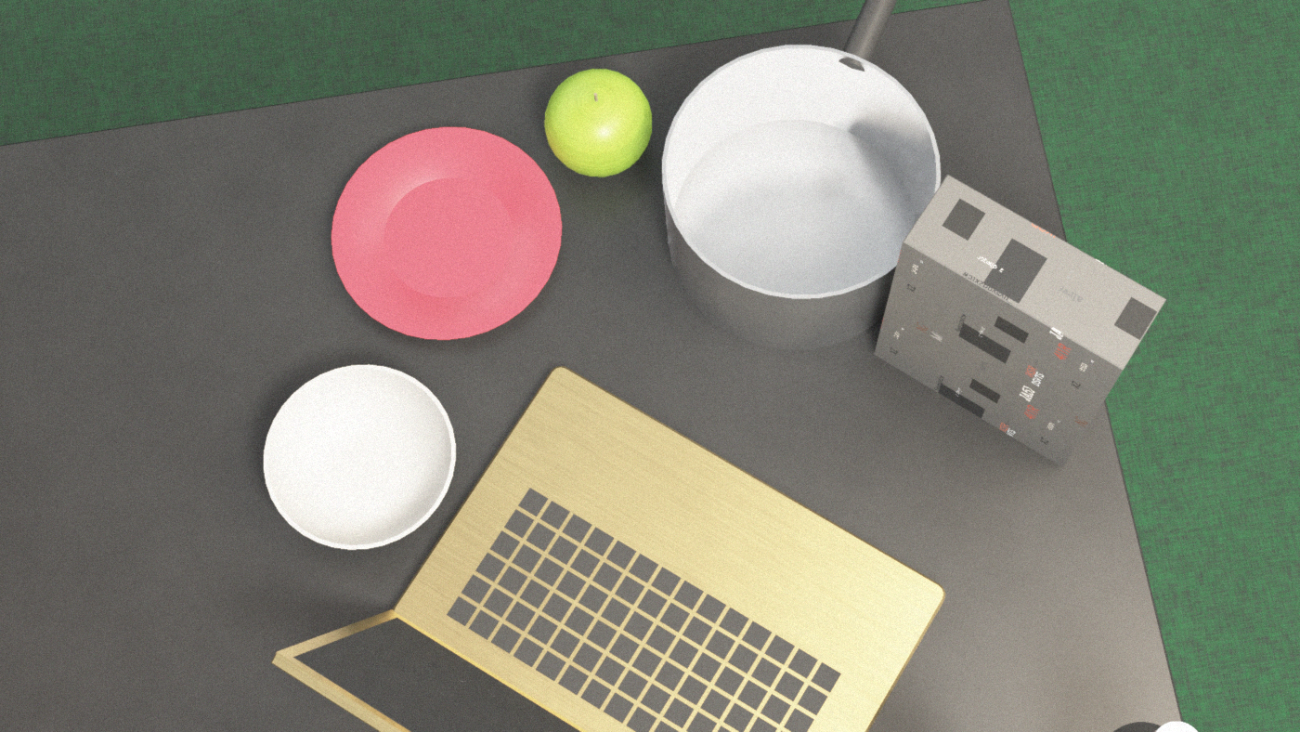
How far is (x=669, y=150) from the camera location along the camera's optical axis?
1463mm

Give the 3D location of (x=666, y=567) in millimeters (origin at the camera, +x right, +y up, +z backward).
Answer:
(12, -145, -1460)

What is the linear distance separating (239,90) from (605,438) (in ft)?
3.825

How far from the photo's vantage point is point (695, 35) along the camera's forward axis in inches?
98.28

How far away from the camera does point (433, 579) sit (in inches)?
57.51

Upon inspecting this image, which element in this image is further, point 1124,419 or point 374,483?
point 1124,419

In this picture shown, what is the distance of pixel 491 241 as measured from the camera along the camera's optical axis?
155.6 centimetres

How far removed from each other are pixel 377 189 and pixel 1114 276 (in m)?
0.579

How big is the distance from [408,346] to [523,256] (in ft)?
0.366

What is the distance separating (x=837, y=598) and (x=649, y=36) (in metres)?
1.202

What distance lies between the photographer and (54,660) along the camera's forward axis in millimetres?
1459

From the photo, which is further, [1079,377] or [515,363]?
[515,363]

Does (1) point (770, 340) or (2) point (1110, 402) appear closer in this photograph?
(1) point (770, 340)

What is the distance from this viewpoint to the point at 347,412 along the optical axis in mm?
1504

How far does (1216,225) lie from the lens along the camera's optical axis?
7.871 feet

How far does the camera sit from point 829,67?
1.501 metres

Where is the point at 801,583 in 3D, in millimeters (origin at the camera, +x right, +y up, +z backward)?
(109, -157, -1454)
